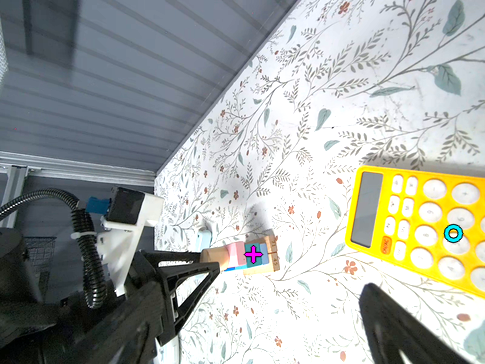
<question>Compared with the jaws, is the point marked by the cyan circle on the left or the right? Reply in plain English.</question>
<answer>Right, that's it.</answer>
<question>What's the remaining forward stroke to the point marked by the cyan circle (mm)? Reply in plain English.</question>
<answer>Roughly 68 mm ahead of the tips.</answer>
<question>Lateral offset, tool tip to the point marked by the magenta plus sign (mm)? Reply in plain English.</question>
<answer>It's 9 mm left.</answer>
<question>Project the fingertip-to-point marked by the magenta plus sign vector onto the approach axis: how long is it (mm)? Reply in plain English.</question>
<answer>That'd be 154 mm.</answer>
